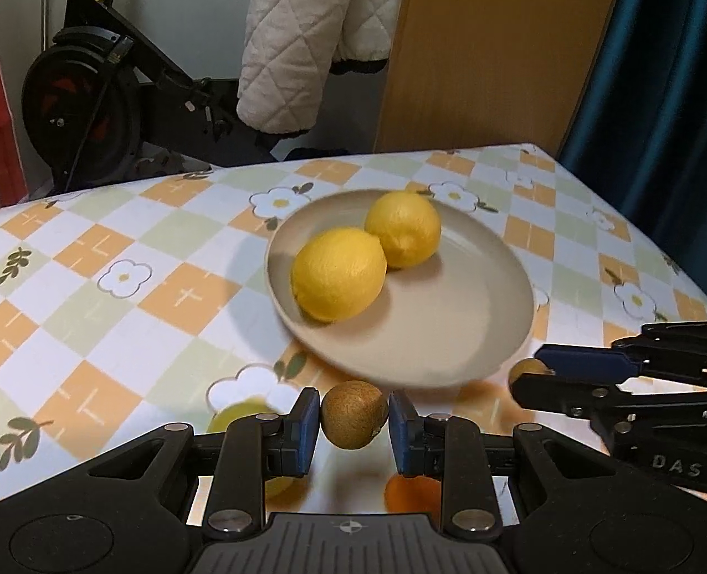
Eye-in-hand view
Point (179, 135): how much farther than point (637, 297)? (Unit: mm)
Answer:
about 662 millimeters
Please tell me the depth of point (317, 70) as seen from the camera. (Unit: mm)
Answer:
about 688 millimeters
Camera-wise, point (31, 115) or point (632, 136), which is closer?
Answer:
point (632, 136)
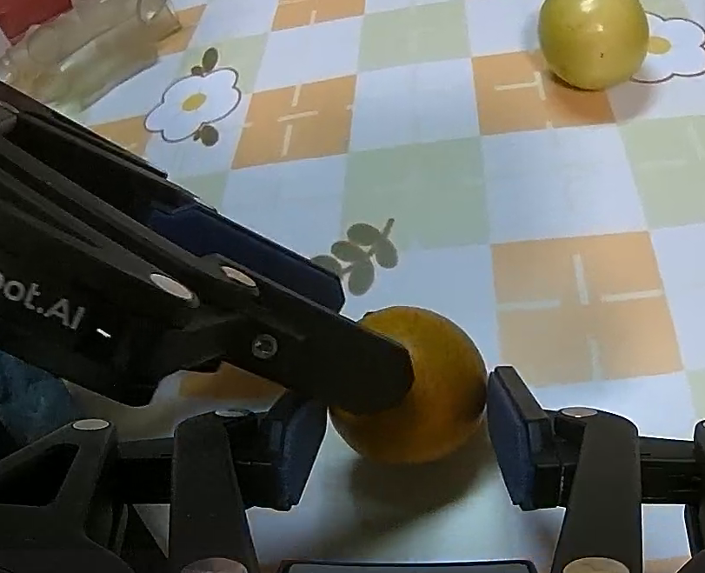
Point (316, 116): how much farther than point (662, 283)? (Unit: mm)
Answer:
about 97 millimeters
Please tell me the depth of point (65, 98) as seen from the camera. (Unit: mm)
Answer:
about 367 millimeters
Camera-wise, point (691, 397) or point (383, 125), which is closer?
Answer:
point (691, 397)
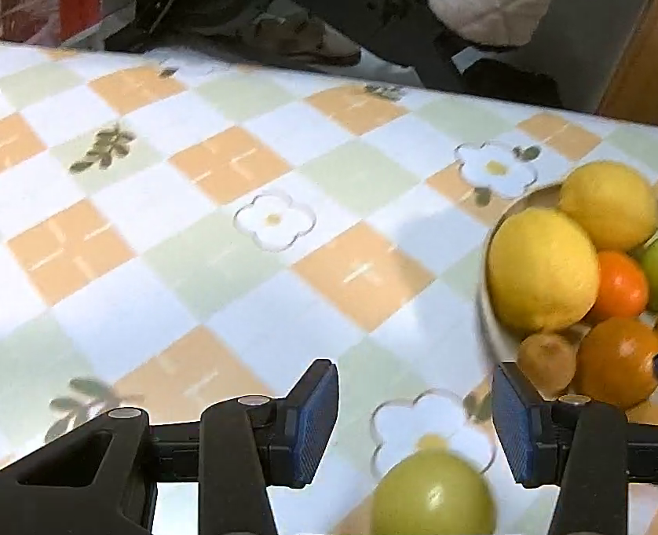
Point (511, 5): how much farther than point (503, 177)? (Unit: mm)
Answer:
about 317 millimeters
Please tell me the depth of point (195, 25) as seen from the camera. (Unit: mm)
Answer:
about 1221 millimeters
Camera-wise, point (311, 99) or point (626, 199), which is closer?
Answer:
point (626, 199)
